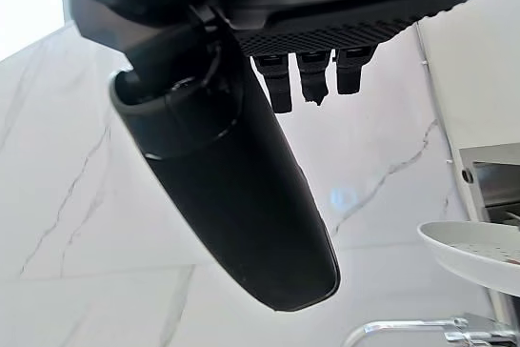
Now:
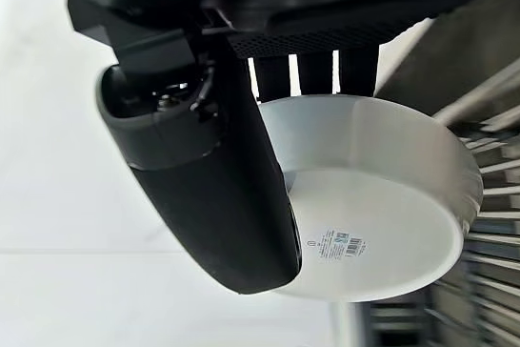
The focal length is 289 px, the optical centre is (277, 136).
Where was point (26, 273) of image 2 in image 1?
hidden
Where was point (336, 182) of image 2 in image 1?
[500, 277]
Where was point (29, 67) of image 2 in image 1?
hidden
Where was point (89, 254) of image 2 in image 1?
hidden
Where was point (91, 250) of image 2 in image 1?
hidden
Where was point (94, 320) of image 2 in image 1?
hidden
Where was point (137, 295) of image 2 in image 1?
hidden
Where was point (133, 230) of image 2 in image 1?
hidden
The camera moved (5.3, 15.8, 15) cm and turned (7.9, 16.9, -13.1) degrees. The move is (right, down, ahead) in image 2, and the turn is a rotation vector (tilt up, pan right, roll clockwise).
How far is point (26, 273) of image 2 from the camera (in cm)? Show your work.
In image 1: hidden, so can't triangulate
Depth ≈ 49.3 cm
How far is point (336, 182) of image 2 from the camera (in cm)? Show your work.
In image 1: (500, 277)
Lens distortion: small
Corrected for the turn = (500, 277) rotated by (-7.9, -16.9, 13.1) degrees = (362, 340)
Parallax in y = 340 - 182 = 158 px
Pixels from centre = 340 - 136 = 204 px
Depth = (focal length × move down - pixels from centre × move ahead) / parallax = (289 × 15.8 - 204 × 15) / 158 = (4566.2 - 3060) / 158 = 1506.2 / 158 = 9.5 cm
